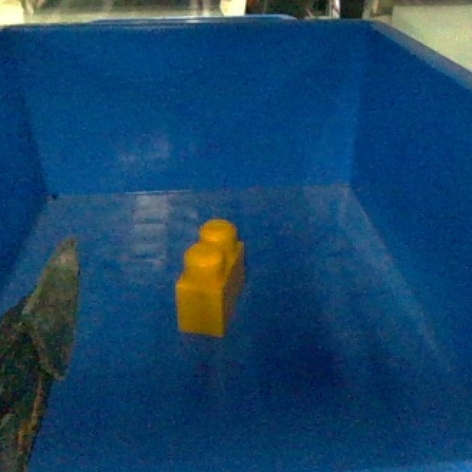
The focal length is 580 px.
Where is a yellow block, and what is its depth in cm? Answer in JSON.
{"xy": [213, 279], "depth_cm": 37.6}
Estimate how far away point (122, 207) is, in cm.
55.5
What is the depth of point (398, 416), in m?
0.338
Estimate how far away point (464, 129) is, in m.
0.347
